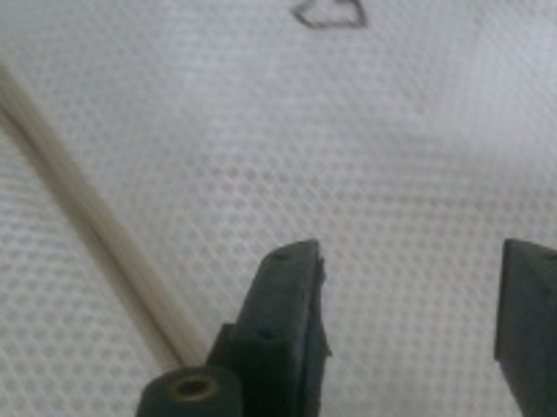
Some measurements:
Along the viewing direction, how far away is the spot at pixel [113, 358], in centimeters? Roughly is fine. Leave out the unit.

17

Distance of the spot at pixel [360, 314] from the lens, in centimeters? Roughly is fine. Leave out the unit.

16

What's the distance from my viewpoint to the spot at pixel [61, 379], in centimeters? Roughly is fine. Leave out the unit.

16

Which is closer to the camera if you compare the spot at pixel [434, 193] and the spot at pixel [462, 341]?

spot at pixel [462, 341]

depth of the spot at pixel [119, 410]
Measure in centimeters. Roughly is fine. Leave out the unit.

16

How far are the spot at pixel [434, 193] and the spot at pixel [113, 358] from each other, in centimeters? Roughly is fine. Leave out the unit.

10

